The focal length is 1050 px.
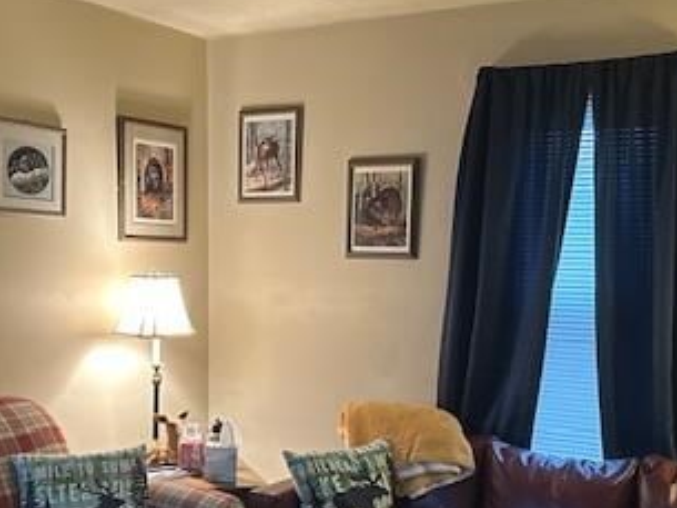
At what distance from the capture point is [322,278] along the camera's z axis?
14.8 ft

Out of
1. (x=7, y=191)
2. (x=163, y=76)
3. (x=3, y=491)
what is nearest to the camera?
(x=3, y=491)

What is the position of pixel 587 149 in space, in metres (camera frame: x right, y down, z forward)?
(0.89, -0.37, 3.88)

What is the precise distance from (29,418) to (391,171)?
1.78 meters

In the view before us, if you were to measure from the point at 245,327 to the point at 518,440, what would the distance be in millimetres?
1405

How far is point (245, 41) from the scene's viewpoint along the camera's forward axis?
471cm

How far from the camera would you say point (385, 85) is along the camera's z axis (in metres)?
4.37

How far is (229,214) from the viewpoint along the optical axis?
475 cm

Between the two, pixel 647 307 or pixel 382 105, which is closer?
pixel 647 307

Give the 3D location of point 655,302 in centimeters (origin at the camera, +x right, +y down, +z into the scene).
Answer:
(108, 17, 364)

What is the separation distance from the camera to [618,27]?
3.91 meters

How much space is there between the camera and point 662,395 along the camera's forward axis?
3.61 meters

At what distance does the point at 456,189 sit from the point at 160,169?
1.28 metres

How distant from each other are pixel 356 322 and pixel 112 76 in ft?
4.68

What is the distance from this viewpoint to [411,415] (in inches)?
152

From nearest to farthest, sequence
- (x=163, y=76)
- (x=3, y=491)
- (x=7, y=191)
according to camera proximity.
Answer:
(x=3, y=491), (x=7, y=191), (x=163, y=76)

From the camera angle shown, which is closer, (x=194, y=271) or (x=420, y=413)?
(x=420, y=413)

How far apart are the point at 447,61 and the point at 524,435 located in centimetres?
150

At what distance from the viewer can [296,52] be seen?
4582mm

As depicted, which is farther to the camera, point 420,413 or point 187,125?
point 187,125

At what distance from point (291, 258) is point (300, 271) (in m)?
0.08

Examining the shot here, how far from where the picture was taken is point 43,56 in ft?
13.0

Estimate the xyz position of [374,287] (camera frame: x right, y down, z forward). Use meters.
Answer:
(0.15, 0.14, 4.39)
